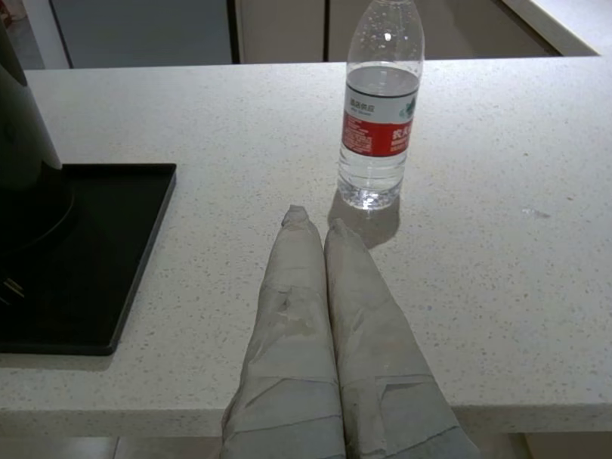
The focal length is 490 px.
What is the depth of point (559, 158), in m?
0.52
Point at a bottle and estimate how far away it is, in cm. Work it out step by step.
Pixel: (387, 50)
Edges: (345, 101), (415, 107)
Size in the image = √((415 - 345)² + (107 - 101)²) = 70 px
Real size ≈ 5.9 cm
Distance from the camera = focal length × real size / size in the image = 490 × 5.9 / 70 = 41.3 cm
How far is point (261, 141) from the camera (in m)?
0.56
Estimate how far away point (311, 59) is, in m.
1.77
